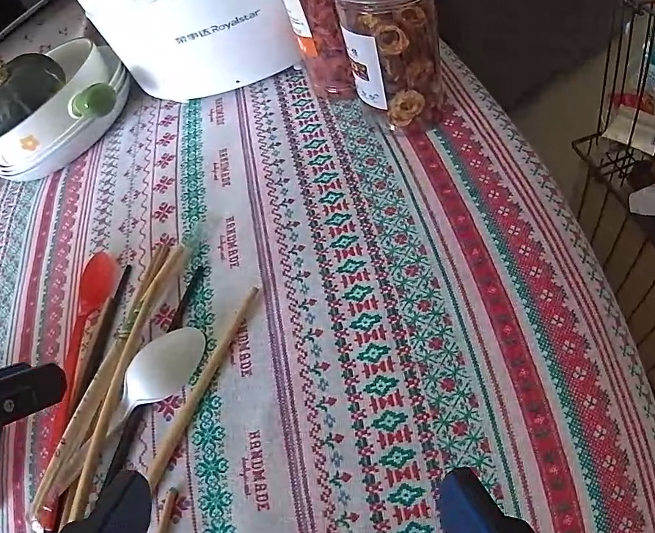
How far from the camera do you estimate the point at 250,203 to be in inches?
11.48

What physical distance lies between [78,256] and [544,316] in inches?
12.36

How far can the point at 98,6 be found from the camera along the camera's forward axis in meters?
0.279

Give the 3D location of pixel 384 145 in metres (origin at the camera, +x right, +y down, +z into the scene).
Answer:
(0.038, -0.082, 0.296)

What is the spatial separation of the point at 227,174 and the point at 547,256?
21.6 cm

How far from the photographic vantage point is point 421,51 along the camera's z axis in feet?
0.808

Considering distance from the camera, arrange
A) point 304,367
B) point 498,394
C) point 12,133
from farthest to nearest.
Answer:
1. point 12,133
2. point 304,367
3. point 498,394

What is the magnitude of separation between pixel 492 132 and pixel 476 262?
0.354 ft

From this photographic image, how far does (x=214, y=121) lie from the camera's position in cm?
35.0

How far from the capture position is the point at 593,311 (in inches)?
7.96

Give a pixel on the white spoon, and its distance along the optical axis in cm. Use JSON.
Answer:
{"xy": [163, 368], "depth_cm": 22.9}

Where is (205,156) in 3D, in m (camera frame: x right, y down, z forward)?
(-0.090, -0.086, 0.329)

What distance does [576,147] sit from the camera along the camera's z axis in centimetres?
39.3

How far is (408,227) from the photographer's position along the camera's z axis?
256 millimetres

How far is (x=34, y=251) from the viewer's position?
0.327 m

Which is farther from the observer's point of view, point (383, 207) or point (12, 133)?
point (12, 133)

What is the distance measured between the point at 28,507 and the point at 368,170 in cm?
30.6

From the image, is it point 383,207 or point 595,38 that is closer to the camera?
point 383,207
